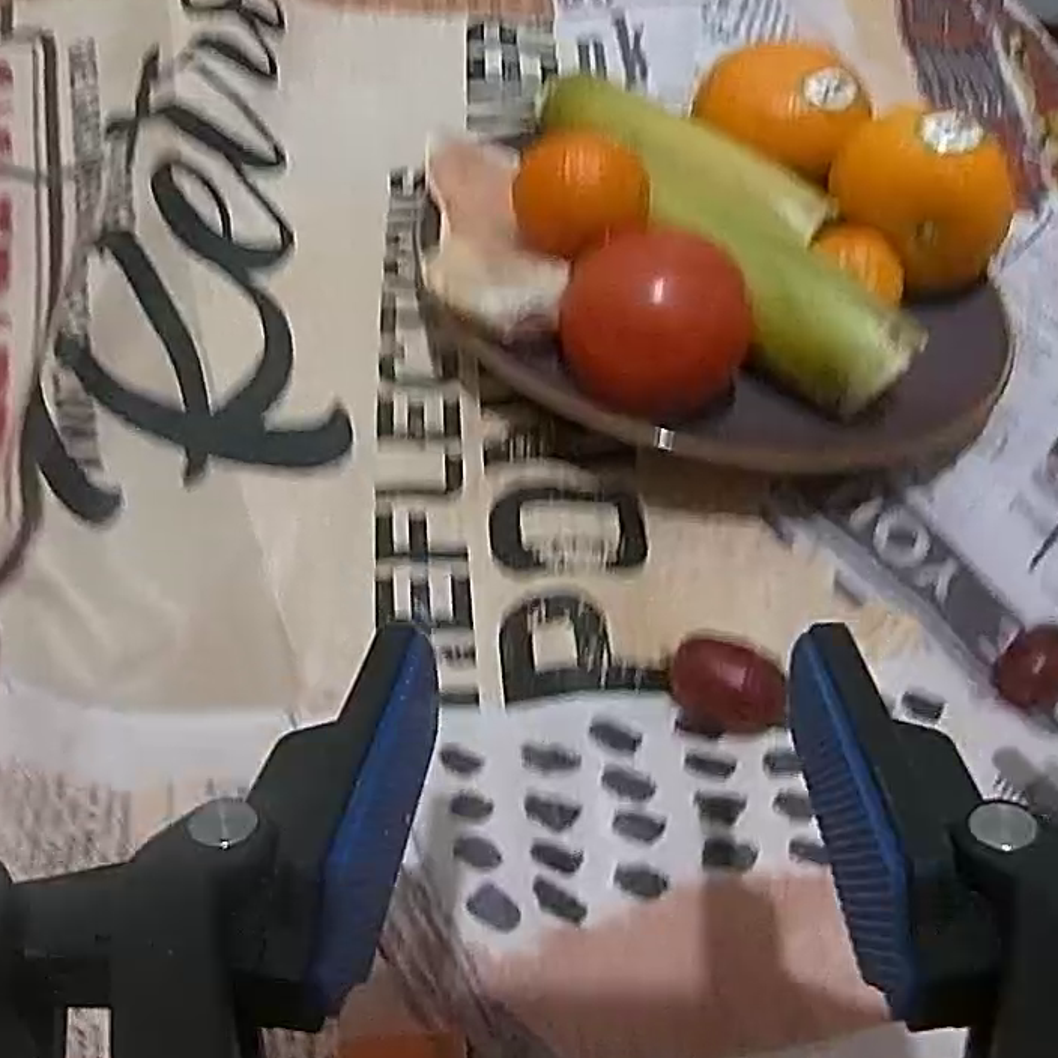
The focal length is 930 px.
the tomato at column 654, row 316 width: 0.05 meters
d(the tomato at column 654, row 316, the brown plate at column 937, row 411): 0.09 meters
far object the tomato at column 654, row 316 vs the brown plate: the brown plate
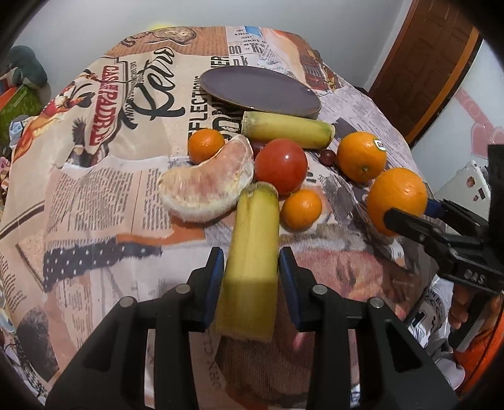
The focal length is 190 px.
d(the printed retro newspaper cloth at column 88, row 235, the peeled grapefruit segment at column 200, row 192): 0.11 meters
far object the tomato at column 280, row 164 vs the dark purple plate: the dark purple plate
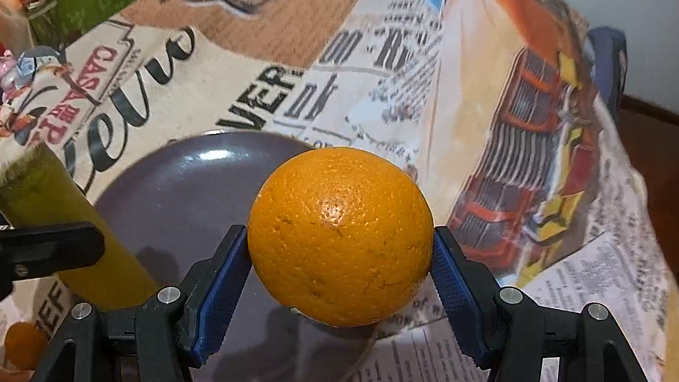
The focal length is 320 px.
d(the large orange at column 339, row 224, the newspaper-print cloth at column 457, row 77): 0.21 meters
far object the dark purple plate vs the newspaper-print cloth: the newspaper-print cloth
